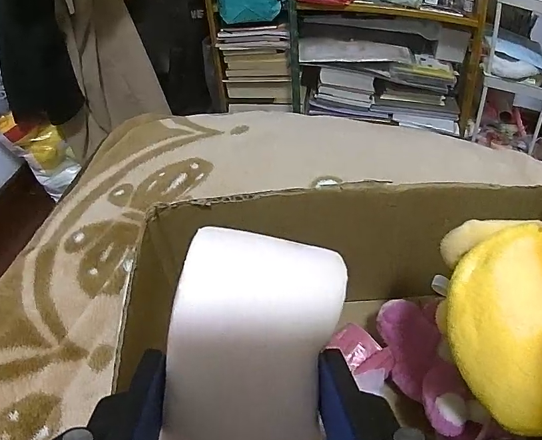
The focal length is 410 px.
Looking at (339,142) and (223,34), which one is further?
(223,34)

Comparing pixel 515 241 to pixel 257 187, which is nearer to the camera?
pixel 515 241

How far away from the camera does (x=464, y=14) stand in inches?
34.02

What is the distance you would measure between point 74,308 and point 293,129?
321 mm

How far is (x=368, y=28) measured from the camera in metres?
0.978

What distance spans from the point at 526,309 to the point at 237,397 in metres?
0.109

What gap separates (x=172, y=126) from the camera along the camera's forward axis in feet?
1.761

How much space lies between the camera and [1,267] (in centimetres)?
102.6

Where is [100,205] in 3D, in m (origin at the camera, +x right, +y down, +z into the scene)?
(-0.184, -0.018, 0.420)

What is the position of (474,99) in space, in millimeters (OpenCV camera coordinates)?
(554, -334, 988)

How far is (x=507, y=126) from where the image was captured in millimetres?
1100

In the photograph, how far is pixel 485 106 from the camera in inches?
43.27

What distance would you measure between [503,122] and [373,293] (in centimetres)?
111.4

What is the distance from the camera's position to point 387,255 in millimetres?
252

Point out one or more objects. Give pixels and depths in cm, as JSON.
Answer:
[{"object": "pink plush", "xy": [414, 347], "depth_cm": 22.2}, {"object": "open cardboard box", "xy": [349, 212], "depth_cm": 22.4}, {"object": "yellow plush toy", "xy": [527, 325], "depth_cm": 12.7}, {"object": "white cart", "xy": [515, 66], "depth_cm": 85.9}, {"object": "white roll-shaped cushion", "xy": [255, 347], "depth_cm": 10.8}]

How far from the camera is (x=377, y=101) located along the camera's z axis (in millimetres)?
1088

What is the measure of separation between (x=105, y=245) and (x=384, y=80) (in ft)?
3.087

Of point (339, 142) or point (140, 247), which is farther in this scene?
point (339, 142)
